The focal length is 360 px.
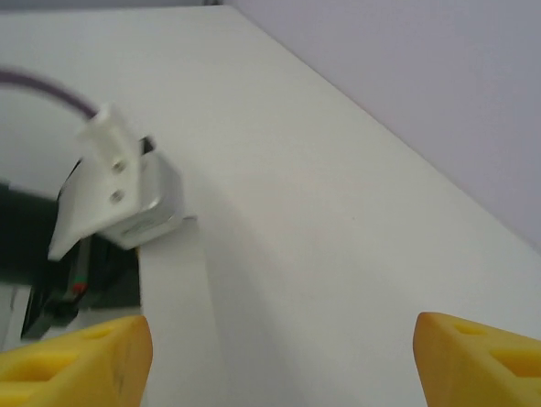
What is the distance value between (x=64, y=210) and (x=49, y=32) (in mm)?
445

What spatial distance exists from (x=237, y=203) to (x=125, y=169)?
21.6cm

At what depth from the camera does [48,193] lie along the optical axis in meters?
0.345

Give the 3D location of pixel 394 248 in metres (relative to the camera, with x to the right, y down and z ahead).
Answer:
(0.147, 0.053, 0.419)

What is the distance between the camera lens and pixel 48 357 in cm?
7.4

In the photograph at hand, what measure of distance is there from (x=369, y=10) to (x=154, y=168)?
489 millimetres

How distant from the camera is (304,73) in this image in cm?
63.6

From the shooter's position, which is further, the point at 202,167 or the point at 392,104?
the point at 392,104

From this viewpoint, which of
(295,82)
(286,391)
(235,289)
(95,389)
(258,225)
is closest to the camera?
(95,389)

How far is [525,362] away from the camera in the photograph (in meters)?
0.071

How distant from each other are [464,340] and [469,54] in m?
0.495

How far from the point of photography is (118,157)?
189 mm

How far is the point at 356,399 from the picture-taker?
0.296 metres

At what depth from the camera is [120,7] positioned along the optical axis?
640 millimetres

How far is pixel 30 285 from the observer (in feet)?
0.646

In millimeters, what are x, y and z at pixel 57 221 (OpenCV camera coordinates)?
(-119, 10, 202)

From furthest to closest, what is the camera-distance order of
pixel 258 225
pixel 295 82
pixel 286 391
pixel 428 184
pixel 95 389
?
pixel 295 82 > pixel 428 184 > pixel 258 225 > pixel 286 391 > pixel 95 389

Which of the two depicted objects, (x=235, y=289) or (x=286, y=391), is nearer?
(x=286, y=391)

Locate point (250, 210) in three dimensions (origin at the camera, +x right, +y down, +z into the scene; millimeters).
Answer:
(-22, 7, 398)

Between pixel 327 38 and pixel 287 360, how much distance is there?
1.720 ft

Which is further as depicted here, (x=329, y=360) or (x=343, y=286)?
(x=343, y=286)

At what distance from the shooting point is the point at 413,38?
501mm

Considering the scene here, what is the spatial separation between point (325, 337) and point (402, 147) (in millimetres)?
363
